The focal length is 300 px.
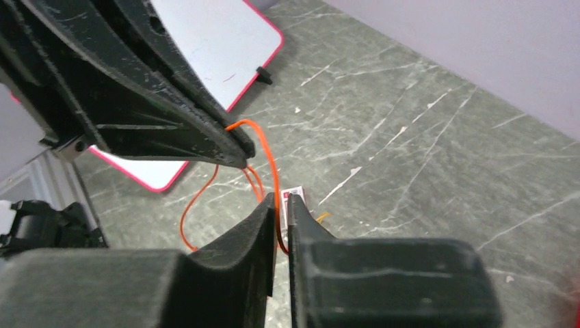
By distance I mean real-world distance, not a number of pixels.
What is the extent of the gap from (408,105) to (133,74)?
1.705ft

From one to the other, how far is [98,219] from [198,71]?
34.8 cm

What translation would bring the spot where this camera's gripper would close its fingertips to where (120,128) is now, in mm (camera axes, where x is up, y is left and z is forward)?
(37, 91, 15)

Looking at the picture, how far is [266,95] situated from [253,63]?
69 millimetres

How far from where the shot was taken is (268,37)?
0.63 meters

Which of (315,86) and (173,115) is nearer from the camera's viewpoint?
(173,115)

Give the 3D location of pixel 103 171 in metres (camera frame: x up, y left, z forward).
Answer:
(-0.020, 0.406, 0.624)

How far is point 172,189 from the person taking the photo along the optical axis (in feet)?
1.87

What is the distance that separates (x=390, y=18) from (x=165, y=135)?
0.61 metres

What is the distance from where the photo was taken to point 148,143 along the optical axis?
171mm

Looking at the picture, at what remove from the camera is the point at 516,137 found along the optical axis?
490mm

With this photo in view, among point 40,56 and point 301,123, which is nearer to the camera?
point 40,56

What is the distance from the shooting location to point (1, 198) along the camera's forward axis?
63.9 centimetres

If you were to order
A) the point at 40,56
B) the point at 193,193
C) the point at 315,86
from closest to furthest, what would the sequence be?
the point at 40,56, the point at 193,193, the point at 315,86

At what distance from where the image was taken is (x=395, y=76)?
0.60 m

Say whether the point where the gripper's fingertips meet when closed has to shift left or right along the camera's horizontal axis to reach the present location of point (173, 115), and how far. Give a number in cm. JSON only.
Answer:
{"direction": "left", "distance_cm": 5.6}

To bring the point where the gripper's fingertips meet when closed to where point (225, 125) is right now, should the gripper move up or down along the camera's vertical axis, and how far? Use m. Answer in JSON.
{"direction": "up", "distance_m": 0.038}

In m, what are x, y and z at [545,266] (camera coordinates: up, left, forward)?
(-0.141, -0.339, 0.397)

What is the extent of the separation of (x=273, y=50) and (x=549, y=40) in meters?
0.47

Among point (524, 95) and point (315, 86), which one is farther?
point (315, 86)

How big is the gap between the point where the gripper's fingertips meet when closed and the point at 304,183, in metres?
0.38

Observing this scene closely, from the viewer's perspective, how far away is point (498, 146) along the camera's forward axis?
0.49 m

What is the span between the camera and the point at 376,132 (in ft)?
1.79

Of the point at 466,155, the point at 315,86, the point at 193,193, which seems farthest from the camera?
the point at 315,86

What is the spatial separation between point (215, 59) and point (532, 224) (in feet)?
2.00

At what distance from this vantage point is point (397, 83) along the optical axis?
0.59m

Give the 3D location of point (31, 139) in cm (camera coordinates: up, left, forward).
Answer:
(5.2, 58.4, 65.1)
